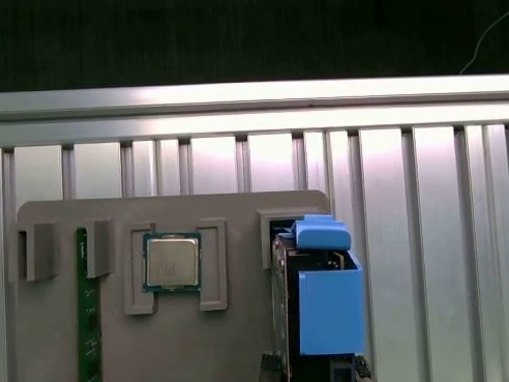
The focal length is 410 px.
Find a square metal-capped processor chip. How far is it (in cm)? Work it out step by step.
Position in the image: (171, 255)
Endpoints: (171, 233), (171, 291)
Span in pixels = 291 - 233 = 58 px
True span: about 3.7 cm
Depth = focal length * true span / span in pixels = 410 * 3.7 / 58 = 26.2 cm
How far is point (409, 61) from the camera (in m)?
1.166
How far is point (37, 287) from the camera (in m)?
0.265
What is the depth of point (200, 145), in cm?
28.8
